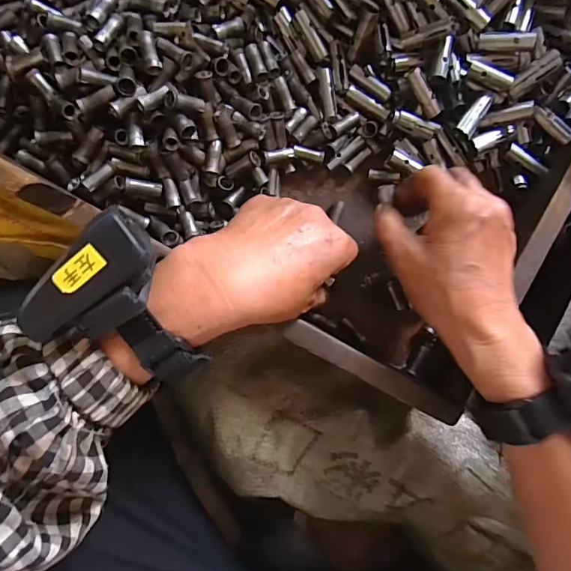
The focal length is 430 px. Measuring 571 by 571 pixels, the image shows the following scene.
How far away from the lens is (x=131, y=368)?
232 mm

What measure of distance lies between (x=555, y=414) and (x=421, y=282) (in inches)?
3.98

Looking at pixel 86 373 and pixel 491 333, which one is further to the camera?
pixel 491 333

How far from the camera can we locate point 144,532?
349 millimetres

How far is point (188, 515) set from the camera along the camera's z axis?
39.0 centimetres

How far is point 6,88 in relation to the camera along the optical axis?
30.2cm

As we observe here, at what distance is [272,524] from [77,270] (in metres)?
0.537

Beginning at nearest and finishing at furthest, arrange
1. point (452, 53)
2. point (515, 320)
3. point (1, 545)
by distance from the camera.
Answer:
point (1, 545), point (515, 320), point (452, 53)

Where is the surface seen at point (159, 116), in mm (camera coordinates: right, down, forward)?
(-82, -111, 279)

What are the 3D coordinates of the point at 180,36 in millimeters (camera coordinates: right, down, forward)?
(-69, -164, 278)

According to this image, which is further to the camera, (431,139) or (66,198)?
(431,139)

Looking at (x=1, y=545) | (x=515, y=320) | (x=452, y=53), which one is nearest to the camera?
(x=1, y=545)

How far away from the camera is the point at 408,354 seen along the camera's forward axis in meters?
0.354

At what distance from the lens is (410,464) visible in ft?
1.133

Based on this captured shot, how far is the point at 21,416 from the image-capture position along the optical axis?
8.38 inches

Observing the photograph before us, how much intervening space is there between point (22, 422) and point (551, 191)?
36.2 cm

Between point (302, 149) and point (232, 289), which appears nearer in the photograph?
point (232, 289)

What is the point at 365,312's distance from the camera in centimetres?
35.3

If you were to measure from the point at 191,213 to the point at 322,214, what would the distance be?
0.097m

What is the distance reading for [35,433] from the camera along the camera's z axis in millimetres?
214

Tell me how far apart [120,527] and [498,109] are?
1.414ft

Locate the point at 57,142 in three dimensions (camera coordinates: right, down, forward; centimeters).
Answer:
(-16.0, -10.0, 30.0)

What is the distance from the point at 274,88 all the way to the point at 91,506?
31.1 centimetres
